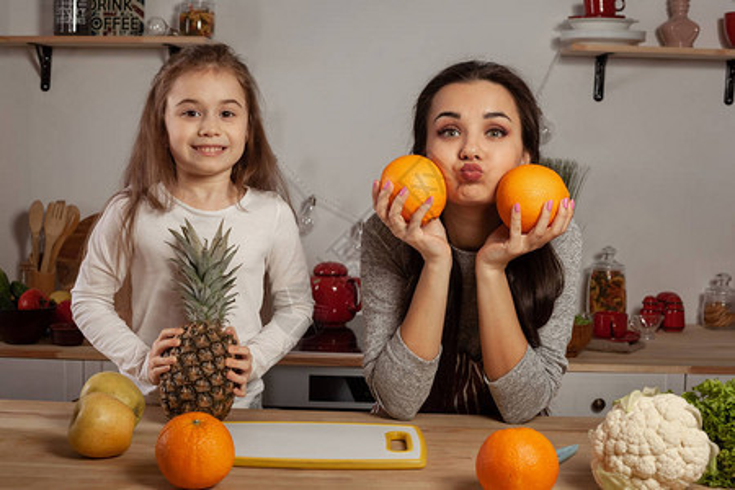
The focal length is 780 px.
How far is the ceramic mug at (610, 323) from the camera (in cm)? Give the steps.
Edges: (593, 325), (627, 325)
Actual span parallel to the image plane ≈ 10.8 cm
Apparent span = 627 − 593 = 34 px
Distance = focal length × actual span ÷ apparent span = 780 × 10.8 ÷ 34 = 247.8 cm
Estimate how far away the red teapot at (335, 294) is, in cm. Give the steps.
Edges: (334, 261), (334, 326)
Actual span parallel to the image plane ≈ 20.6 cm
Apparent span = 326 − 261 = 65 px
Distance = focal length × actual span ÷ apparent span = 780 × 20.6 ÷ 65 = 247.2 cm
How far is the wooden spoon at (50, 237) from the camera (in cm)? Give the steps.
Edges: (54, 200), (46, 269)
Actual span parallel to the image plane ≈ 24.1 cm
Apparent span = √((54 − 46)² + (269 − 200)²) = 69 px
Distance = focal length × actual span ÷ apparent span = 780 × 24.1 ÷ 69 = 272.4 cm
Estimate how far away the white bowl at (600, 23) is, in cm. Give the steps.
Edges: (565, 22), (636, 23)
Actual span parallel to the image plane ≈ 23.7 cm
Apparent span = √((636 − 565)² + (23 − 22)²) = 71 px
Distance = focal length × actual span ÷ apparent span = 780 × 23.7 ÷ 71 = 260.4 cm
